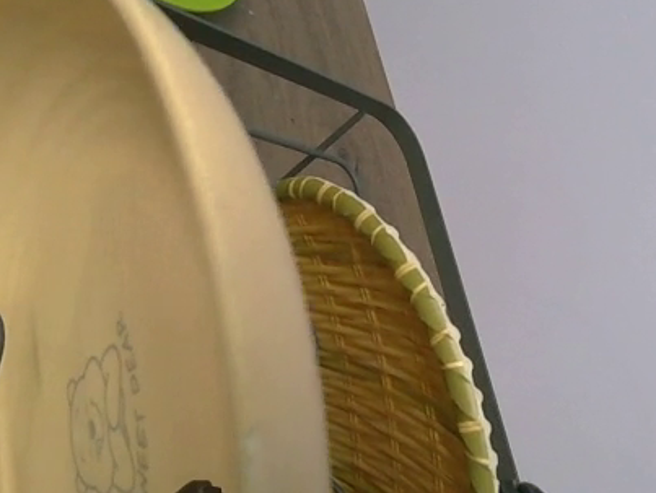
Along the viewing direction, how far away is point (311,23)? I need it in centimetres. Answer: 51.8cm
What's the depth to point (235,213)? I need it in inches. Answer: 3.2in
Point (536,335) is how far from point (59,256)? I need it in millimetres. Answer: 364mm
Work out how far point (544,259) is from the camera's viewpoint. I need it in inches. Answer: 17.8in
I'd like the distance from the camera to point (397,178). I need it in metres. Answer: 0.516m
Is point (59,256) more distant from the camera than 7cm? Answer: Yes
